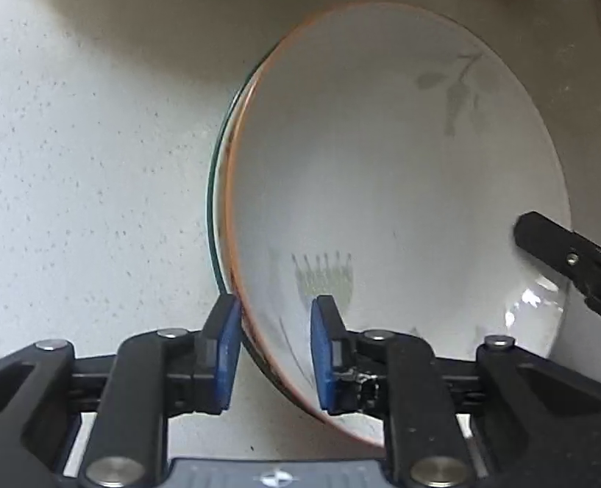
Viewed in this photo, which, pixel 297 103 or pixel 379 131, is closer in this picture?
pixel 297 103

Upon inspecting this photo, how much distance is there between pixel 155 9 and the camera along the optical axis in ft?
0.691

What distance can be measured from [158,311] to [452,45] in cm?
17.3

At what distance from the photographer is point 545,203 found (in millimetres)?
259

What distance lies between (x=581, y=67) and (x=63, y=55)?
0.363 meters

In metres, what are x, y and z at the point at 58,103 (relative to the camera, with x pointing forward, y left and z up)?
(0.189, 0.092, 0.052)

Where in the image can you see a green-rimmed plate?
[223, 190]

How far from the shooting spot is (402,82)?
24.1cm

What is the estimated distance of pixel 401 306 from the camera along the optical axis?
0.809 feet

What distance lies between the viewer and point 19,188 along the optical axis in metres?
0.180

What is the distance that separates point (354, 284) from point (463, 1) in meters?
0.196

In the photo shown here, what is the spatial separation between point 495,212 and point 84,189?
19.2 centimetres

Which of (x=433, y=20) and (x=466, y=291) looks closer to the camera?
(x=433, y=20)

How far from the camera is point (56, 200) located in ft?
0.612

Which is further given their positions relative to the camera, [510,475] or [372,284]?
[372,284]

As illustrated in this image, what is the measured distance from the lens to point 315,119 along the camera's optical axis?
221 millimetres

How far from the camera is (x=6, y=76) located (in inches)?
7.05

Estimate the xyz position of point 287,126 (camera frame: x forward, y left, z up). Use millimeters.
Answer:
(211, 5, 46)
